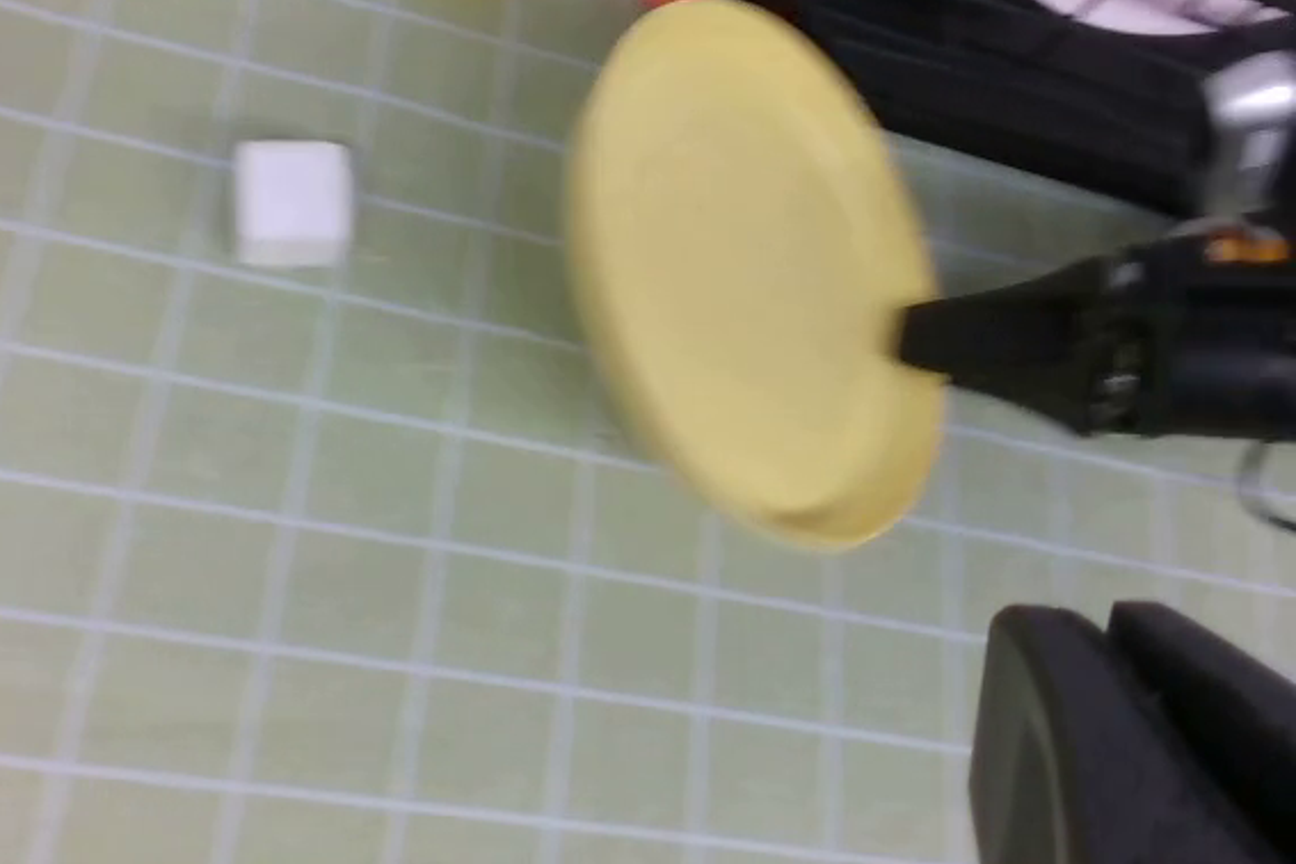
The plate @ column 750, row 259 has a depth from the camera of 19.5 inches.
The white cube @ column 293, row 186 has a depth from the camera of 18.2 inches.
The white cube @ column 293, row 186 has a width of 1.5 inches.
